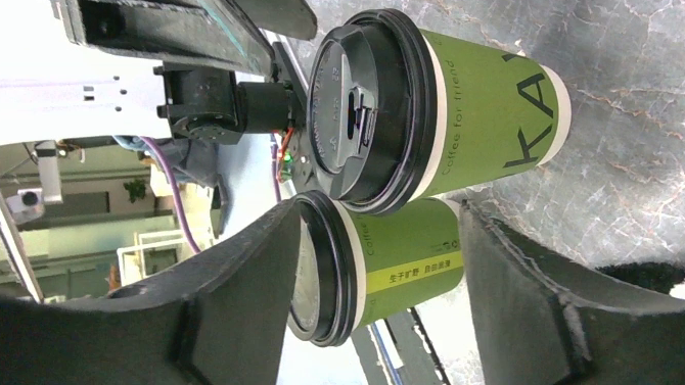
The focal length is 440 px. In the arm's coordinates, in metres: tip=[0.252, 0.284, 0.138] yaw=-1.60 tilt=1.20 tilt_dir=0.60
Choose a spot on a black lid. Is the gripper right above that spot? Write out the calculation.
Black lid: at (371, 105)
Where the gripper would land: (595, 186)
Error right in the image ~ -0.015 m
Error up in the image ~ 0.035 m
Image right, in the arm's axes = (cos(yaw), sin(yaw)) = (cos(-1.60), sin(-1.60)) = (-0.029, -1.000)
Image up, in the arm's axes = (-sin(yaw), cos(yaw)) = (1.000, -0.029)
Move = error right * image right + error up * image up = -0.015 * (-0.029, -1.000) + 0.035 * (1.000, -0.029) = (0.035, 0.014) m
Target = tip + move = (0.252, 0.284) + (0.035, 0.014) = (0.287, 0.298) m
Distance to move = sqrt(0.035**2 + 0.014**2) = 0.038 m
Lined up (within 0.02 m)? 0.038 >= 0.02, so no
